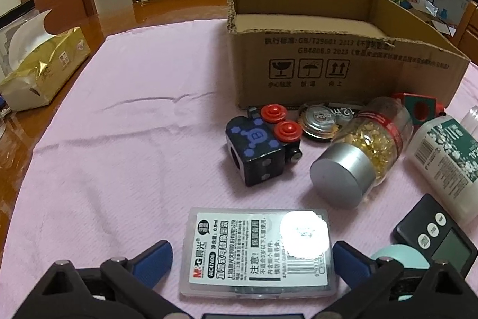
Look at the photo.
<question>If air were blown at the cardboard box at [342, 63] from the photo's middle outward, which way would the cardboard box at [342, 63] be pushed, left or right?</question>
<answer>right</answer>
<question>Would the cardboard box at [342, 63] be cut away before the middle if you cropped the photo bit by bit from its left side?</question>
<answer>no</answer>
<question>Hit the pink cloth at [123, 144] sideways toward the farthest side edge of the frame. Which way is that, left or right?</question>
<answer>right</answer>
